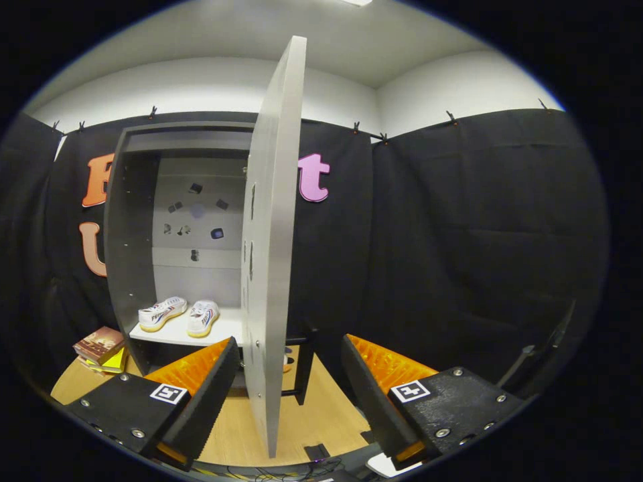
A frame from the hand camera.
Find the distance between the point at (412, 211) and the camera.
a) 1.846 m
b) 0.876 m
b
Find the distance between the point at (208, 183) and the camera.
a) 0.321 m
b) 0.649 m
b
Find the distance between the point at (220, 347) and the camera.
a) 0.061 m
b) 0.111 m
b
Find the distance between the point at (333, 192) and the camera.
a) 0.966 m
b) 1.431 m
a
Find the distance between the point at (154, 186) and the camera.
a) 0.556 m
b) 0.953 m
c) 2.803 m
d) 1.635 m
a
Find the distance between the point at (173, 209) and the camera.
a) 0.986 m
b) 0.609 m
b
